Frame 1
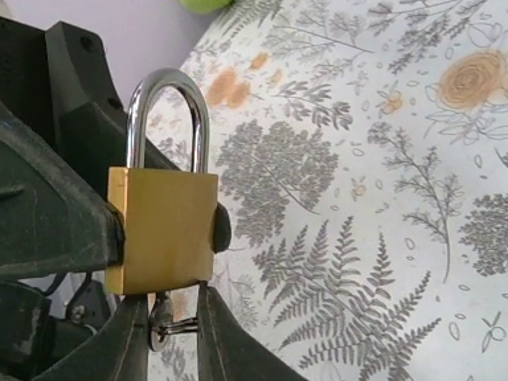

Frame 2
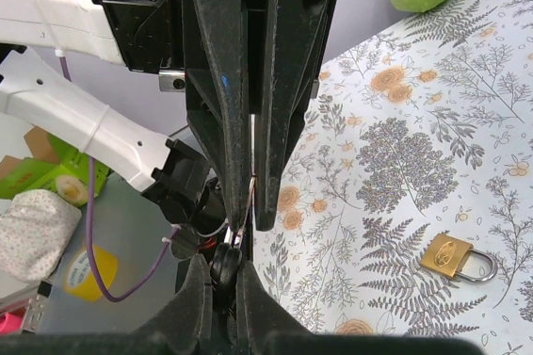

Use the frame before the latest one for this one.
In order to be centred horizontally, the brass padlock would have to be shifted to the right.
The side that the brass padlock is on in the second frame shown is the right.
